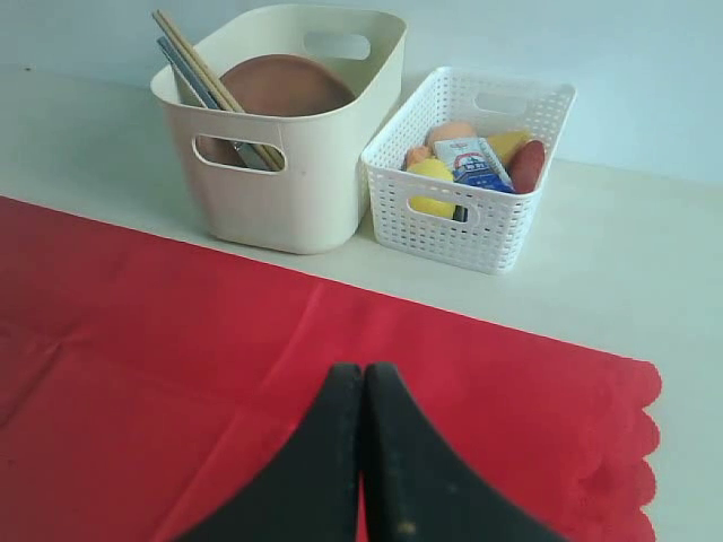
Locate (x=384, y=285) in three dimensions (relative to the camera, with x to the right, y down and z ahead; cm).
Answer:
(2.2, 3.0, 47.2)

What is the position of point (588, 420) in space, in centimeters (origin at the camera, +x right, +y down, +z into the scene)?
(14.5, 10.8, 35.6)

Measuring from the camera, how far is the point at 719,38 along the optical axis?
0.483 meters

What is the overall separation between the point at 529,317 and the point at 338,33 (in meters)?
0.362

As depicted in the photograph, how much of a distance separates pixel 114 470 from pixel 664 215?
0.504m

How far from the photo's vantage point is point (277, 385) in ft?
1.269

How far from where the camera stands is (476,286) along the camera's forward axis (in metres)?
0.466

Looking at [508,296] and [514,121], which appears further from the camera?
[514,121]

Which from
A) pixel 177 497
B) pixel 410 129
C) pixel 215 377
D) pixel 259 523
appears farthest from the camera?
pixel 410 129

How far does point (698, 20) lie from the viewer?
480 millimetres

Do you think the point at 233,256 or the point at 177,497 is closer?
the point at 177,497

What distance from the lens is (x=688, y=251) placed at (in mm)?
490

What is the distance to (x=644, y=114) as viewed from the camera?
54.9 centimetres

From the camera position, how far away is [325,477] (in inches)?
2.94

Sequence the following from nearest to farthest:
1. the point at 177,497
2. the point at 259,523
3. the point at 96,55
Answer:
the point at 259,523, the point at 177,497, the point at 96,55

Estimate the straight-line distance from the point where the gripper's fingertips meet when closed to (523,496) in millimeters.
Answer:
248

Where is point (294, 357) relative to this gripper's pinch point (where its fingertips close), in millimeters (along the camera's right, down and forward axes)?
(-48, 44, 284)

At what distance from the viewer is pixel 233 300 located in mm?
449

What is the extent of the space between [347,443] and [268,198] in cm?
39.0

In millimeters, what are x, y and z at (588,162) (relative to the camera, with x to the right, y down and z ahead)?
(246, -94, 602)

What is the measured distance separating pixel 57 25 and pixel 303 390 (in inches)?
27.21

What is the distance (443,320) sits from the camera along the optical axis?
1.384ft

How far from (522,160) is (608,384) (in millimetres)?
255

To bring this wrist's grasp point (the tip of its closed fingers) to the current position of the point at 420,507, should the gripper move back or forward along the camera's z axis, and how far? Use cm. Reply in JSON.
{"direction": "back", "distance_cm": 5.3}

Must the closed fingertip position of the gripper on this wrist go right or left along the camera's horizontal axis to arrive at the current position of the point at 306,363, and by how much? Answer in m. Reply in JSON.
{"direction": "left", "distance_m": 0.039}

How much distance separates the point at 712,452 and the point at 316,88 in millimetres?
403
